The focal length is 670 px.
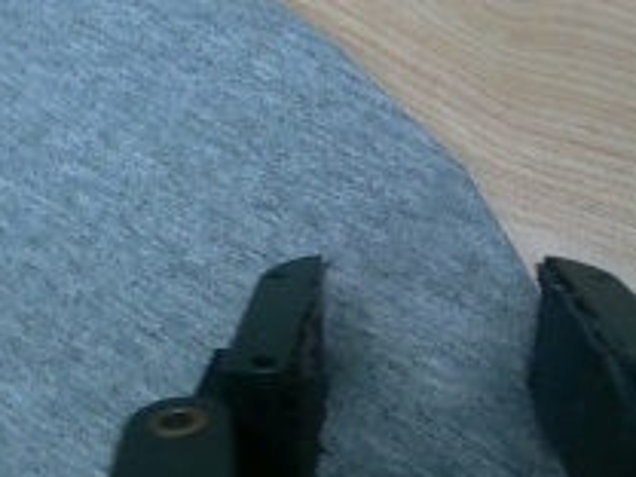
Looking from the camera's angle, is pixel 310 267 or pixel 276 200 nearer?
pixel 310 267

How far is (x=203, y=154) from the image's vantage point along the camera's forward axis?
0.120 meters

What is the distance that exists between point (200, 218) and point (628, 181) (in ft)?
0.253

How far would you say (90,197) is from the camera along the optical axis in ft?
0.393

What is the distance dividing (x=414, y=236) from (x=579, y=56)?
5.0 centimetres

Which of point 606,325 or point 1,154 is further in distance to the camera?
point 1,154

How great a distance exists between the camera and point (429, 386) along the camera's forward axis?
10.5cm

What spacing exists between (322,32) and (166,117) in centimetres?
3.5

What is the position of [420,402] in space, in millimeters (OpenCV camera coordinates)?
(17, 26, 105)

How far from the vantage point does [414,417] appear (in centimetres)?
10.5

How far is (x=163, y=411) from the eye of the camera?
0.225ft

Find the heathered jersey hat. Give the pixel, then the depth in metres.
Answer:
[35,209], 0.120 metres

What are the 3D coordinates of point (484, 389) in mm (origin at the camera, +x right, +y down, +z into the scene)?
(27, 24, 104)

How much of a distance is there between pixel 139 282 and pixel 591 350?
0.244 ft

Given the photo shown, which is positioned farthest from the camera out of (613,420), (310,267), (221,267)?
(221,267)

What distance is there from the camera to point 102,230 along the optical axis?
0.118m

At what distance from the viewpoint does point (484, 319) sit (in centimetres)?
10.7

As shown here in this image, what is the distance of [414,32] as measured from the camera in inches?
5.13
